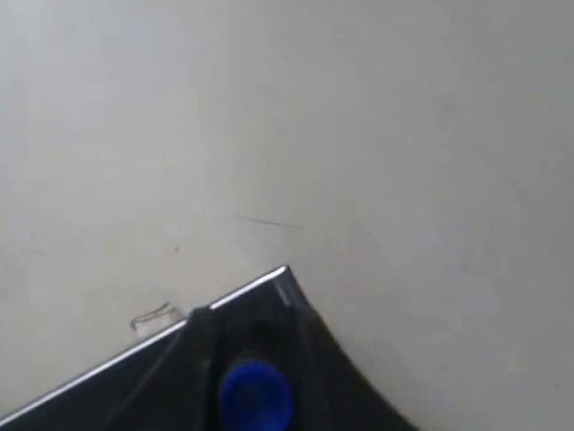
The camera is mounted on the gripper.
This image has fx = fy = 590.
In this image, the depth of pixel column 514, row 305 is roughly 9.0 inches.
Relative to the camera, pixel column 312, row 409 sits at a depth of 3.3 inches.
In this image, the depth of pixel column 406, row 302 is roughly 8.9 inches.
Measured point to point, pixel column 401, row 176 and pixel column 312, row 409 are 6.5 inches apart.
